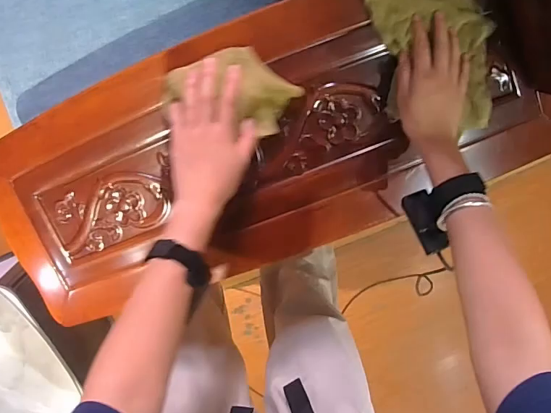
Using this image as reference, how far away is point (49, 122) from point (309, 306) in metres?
0.586

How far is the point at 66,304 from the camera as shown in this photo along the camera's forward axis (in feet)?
1.973

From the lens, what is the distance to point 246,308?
4.323 ft

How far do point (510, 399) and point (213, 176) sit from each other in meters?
0.358

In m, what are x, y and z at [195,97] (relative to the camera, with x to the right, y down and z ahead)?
(-0.087, -0.121, 0.476)

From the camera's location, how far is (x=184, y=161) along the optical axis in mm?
478

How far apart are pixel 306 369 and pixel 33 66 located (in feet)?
2.222

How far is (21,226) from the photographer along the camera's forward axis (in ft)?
1.825

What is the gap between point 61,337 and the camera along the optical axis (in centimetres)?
83.3

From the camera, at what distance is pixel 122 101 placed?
50.4cm

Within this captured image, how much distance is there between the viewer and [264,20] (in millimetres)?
482

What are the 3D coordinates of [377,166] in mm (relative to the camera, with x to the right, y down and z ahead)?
(129, -49, 550)

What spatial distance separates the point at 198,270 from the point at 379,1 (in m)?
0.348

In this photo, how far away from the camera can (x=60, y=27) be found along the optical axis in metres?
0.613

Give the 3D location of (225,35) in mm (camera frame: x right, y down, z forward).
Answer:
(-55, -197, 485)

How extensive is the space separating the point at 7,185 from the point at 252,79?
1.202ft

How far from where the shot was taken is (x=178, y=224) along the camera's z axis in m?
0.439
